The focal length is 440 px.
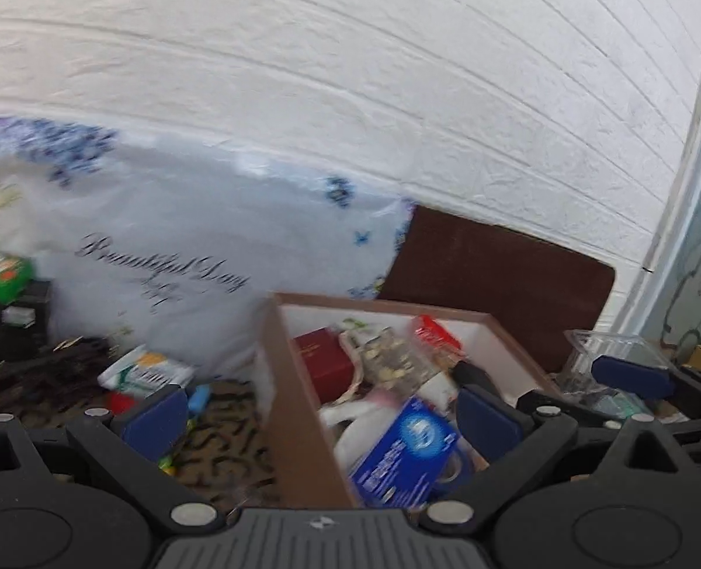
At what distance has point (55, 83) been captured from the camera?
0.293 m

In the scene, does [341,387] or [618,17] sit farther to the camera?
[618,17]

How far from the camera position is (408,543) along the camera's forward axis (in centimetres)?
5.4

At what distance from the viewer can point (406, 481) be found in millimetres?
294

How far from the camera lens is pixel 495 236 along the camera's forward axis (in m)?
0.536

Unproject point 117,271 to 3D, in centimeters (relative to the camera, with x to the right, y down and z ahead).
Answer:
(-22.4, -1.2, 37.6)

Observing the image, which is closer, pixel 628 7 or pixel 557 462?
pixel 557 462

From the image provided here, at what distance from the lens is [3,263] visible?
0.317 metres

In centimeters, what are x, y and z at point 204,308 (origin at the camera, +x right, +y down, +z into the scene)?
(-15.0, 2.5, 43.0)

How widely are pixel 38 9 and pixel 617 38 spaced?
0.770 meters

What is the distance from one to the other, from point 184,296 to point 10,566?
1.313 feet

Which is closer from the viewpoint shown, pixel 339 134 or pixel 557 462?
pixel 557 462

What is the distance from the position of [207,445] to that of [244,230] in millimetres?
209

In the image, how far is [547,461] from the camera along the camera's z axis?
0.076m

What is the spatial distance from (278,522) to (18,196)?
0.405 meters

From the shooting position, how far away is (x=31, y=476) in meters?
0.057

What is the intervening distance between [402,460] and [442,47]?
419 millimetres

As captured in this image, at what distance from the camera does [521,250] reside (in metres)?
0.566

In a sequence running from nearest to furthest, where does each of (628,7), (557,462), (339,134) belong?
(557,462) → (339,134) → (628,7)

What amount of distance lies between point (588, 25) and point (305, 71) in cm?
44.4

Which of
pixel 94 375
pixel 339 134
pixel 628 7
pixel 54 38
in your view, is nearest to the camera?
pixel 54 38

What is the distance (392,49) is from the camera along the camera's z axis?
0.408m

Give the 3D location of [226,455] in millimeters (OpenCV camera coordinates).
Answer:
(-113, 160, 372)
